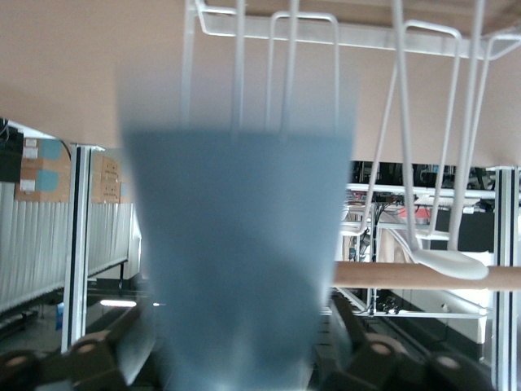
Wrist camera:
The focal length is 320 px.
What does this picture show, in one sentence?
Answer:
It shows a close-up, out-of-focus bluish cup between dark gripper fingers, with white wire loops and a wooden rod behind it in a workshop-like space.
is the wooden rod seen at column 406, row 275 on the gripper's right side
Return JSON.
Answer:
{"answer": true}
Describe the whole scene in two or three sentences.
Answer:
A blurry, translucent bluish cup fills the middle of the view, with dark gripper fingers at the bottom on either side of it. Behind it are white wire loops and a horizontal wooden rod against a beige surface. Metal posts, cardboard boxes and a corrugated panel can be seen in the background of what looks like a workshop or lab.
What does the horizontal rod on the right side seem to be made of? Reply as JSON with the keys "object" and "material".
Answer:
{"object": "horizontal rod", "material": "wood"}
